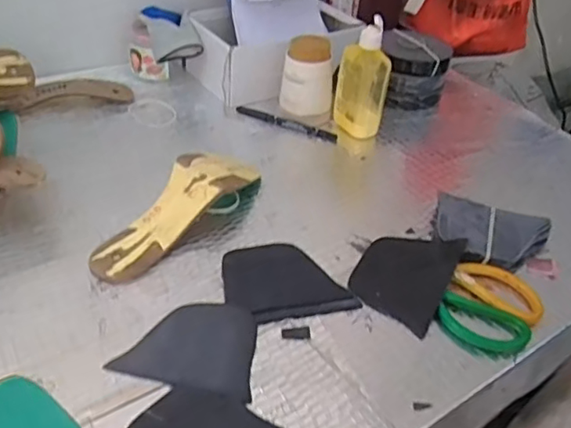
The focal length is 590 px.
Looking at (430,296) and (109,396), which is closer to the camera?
(109,396)

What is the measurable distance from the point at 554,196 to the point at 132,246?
0.50 meters

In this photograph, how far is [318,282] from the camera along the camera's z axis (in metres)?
0.56

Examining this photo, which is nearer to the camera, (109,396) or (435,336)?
(109,396)

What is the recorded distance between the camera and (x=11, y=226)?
597 mm

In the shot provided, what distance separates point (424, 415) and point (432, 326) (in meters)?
0.10

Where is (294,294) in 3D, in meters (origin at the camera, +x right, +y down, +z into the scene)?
(0.009, 0.075, 0.544)

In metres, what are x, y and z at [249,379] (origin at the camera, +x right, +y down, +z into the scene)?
(-0.029, 0.134, 0.471)

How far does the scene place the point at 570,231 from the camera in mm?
644

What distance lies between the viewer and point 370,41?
71.9cm

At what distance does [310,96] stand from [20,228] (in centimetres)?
39.4

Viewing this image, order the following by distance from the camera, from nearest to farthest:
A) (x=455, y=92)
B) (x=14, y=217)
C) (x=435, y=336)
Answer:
(x=435, y=336)
(x=14, y=217)
(x=455, y=92)

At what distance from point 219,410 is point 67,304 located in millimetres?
172

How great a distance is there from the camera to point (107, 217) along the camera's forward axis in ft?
2.08

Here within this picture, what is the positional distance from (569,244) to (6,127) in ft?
1.99

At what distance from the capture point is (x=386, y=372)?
0.49 metres

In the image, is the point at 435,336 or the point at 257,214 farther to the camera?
the point at 257,214

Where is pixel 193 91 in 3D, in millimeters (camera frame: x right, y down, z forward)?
(-133, -178, 855)

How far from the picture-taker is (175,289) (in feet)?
1.78

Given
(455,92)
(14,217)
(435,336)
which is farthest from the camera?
(455,92)

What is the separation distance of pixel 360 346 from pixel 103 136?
431 mm

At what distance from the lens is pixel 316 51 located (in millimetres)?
751

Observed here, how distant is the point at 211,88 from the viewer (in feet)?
2.79
